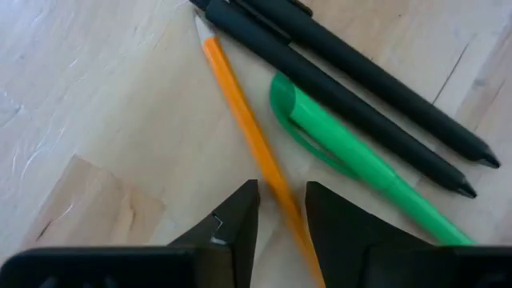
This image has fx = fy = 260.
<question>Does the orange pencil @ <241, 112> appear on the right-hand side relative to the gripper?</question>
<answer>No.</answer>
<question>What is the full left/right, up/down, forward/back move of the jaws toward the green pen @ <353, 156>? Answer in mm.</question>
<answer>Right 25 millimeters, up 19 millimeters, back 7 millimeters.</answer>
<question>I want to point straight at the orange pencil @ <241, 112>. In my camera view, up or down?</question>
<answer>Up.</answer>
